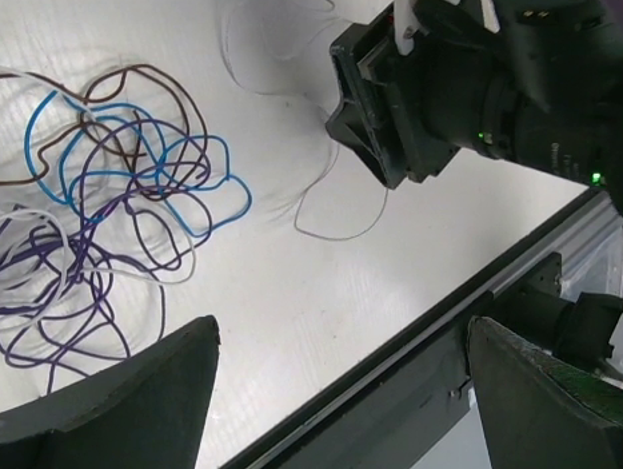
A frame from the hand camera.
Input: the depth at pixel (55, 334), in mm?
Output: 292 mm
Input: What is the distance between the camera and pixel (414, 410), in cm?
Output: 51.7 cm
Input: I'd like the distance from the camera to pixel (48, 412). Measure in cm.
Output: 8.1 cm
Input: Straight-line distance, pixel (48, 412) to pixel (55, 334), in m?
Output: 0.235 m
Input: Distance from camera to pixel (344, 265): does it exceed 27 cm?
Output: yes
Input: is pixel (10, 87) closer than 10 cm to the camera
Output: no
